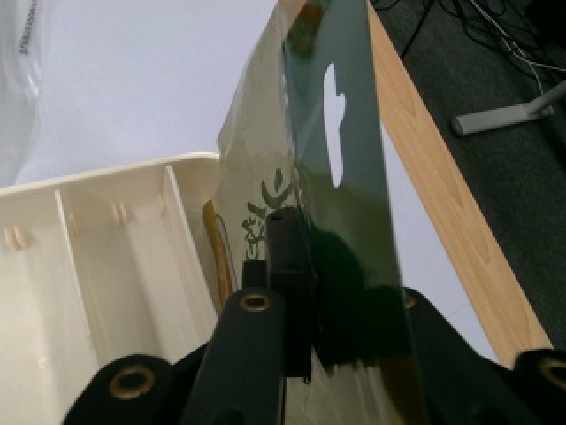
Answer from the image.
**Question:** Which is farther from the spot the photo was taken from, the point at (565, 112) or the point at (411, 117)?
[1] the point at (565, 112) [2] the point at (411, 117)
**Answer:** [1]

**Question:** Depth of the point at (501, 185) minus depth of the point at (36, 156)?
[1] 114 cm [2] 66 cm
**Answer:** [1]

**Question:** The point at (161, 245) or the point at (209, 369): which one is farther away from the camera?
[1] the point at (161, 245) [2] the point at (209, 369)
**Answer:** [1]

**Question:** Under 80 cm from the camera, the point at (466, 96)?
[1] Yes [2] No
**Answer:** [2]

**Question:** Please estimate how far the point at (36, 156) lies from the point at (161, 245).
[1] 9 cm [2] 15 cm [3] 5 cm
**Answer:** [1]

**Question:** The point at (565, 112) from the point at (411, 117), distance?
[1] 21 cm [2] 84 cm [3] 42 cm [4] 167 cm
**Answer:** [4]

